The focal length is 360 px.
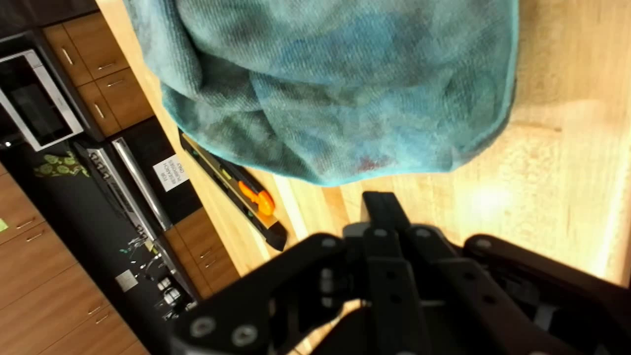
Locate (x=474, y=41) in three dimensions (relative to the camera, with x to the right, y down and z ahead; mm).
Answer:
(68, -58, 154)

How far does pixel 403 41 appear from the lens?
6.74 inches

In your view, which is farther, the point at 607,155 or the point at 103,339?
the point at 103,339

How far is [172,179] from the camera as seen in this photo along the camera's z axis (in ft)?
8.476

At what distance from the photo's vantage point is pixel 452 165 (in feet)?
0.604

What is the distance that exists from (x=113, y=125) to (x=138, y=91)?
285 mm

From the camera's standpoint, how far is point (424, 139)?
7.67 inches

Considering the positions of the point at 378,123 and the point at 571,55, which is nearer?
the point at 571,55

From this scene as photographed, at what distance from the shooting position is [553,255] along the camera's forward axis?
0.188 metres

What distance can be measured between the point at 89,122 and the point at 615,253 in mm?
2612

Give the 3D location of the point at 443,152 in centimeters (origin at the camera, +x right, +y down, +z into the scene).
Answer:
(6.7, -1.3, 18.8)

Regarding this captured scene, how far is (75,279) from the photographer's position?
2.570m

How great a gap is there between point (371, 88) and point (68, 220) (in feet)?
10.179

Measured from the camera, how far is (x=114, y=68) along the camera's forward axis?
2318 millimetres

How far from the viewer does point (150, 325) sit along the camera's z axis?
3.071 meters

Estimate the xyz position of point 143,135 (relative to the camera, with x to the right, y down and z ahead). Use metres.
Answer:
(-1.160, -0.284, 2.430)

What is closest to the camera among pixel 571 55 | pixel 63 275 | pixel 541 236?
pixel 571 55

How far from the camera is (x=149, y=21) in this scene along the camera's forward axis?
219 mm

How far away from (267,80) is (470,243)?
16.6 centimetres

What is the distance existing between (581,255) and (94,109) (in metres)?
2.611

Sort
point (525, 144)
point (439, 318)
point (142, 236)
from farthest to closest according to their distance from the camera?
point (142, 236), point (525, 144), point (439, 318)

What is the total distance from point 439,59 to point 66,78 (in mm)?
2567

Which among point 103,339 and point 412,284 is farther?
point 103,339
